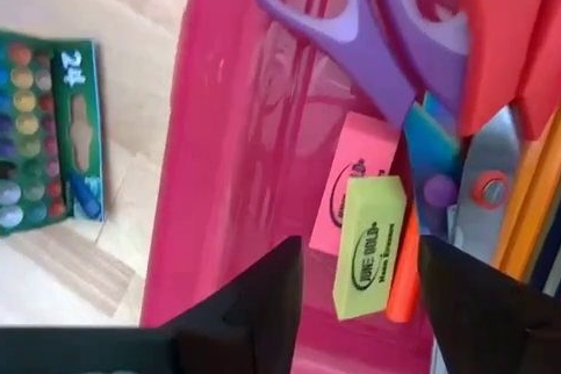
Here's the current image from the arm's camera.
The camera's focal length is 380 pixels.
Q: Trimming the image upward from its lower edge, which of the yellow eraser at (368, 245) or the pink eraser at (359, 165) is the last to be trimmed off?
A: the pink eraser
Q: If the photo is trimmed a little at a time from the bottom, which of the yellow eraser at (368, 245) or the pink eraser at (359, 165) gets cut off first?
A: the yellow eraser
